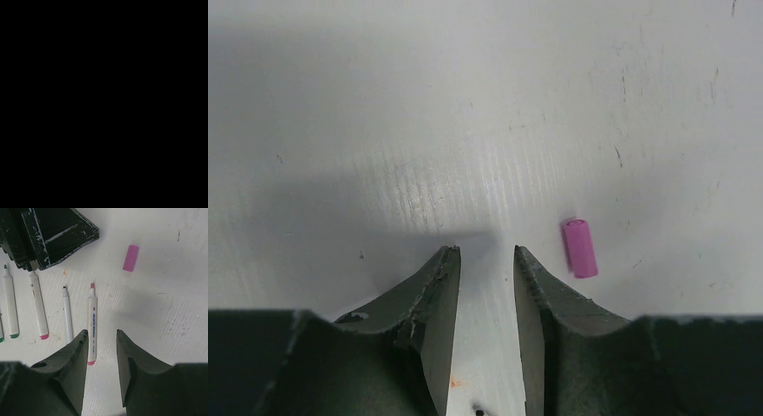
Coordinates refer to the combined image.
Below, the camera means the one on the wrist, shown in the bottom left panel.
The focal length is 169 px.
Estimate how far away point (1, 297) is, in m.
0.263
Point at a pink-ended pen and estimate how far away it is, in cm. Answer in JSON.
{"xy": [91, 323], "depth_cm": 22.9}
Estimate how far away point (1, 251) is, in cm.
25.2
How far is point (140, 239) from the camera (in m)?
0.205
